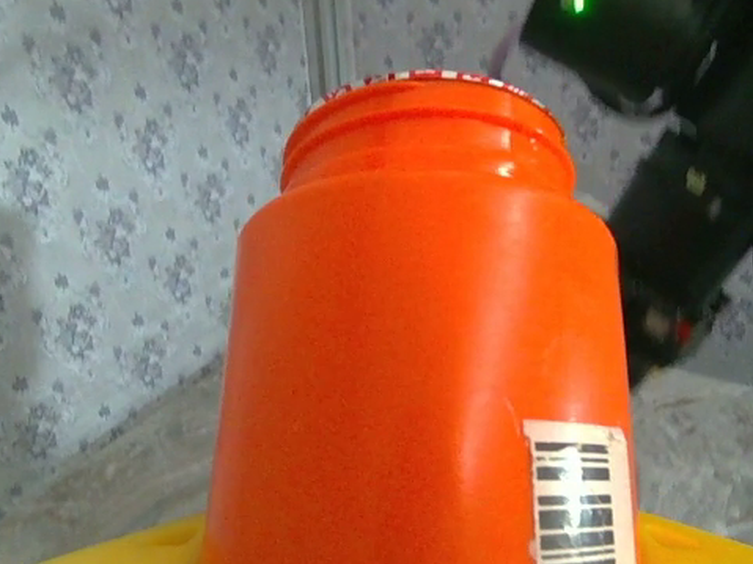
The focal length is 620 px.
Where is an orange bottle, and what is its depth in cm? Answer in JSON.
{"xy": [420, 528], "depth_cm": 5.3}
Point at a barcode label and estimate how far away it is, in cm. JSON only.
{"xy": [584, 520], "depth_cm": 5.8}
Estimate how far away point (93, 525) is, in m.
0.46
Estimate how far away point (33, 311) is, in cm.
48.2
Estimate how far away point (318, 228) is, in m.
0.06
